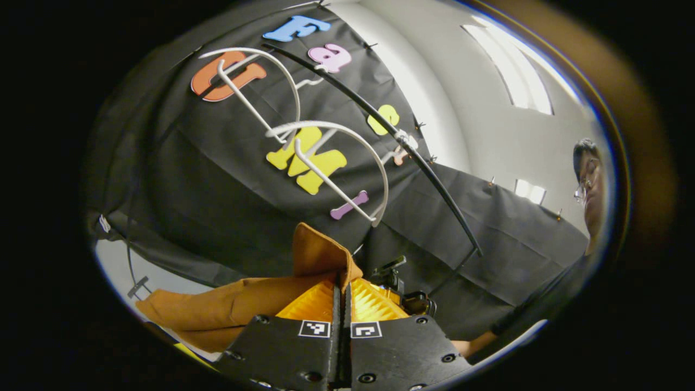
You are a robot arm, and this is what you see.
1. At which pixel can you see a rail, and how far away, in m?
[390, 127], 0.276m
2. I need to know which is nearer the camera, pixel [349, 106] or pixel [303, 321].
pixel [303, 321]
